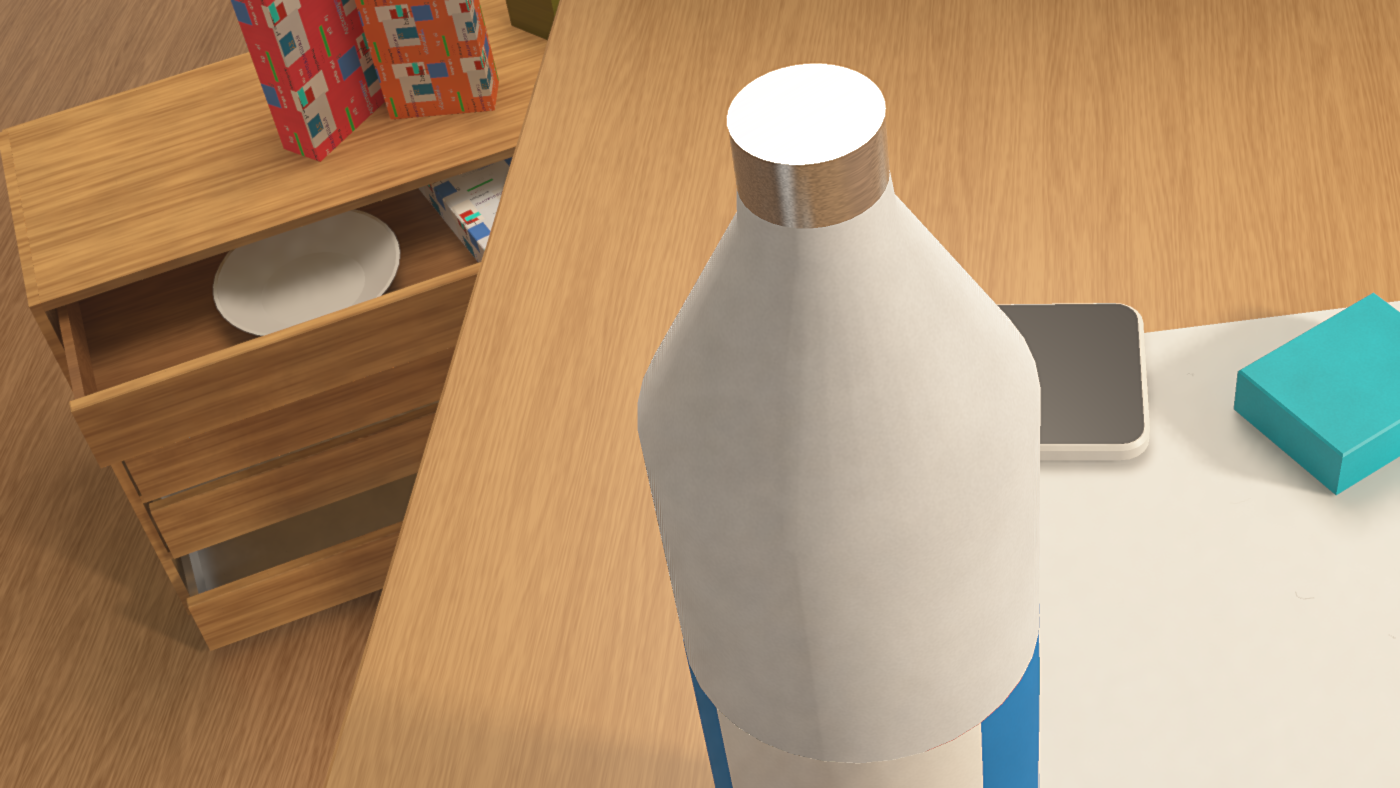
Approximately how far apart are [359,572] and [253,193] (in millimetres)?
386

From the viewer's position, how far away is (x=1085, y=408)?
2.344 feet

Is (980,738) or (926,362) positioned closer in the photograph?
(926,362)

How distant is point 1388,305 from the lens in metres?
0.712

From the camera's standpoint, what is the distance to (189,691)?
71.10 inches

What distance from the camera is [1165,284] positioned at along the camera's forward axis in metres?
0.765

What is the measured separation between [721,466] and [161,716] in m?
1.503

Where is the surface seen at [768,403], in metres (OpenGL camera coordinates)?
(0.014, -0.002, -0.390)

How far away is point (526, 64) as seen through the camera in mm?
1715

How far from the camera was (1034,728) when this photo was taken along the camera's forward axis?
49.3 cm

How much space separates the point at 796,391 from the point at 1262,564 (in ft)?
1.098

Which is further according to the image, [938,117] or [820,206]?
[938,117]

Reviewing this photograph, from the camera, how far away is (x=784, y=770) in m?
0.464

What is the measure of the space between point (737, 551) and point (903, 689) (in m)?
0.056

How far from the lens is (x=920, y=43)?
0.890 meters

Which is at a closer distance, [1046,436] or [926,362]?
[926,362]

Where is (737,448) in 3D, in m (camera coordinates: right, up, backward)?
(0.008, -0.011, -0.396)
